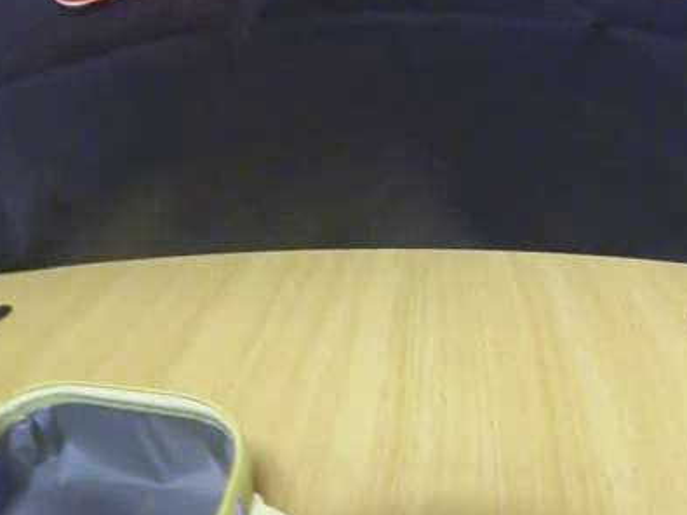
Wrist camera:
viewer distance to the black cloth wall near <343, 131> (mm) ... 560
the pale wooden tabletop near <517, 463>–pixel <28, 234> distance (mm) ... 679
the pale wooden tabletop near <517, 463> depth (from camera) (mm) ... 349
pixel <37, 157> distance from lens (mm) ... 615
depth reading for pixel <386, 63> (mm) ... 509
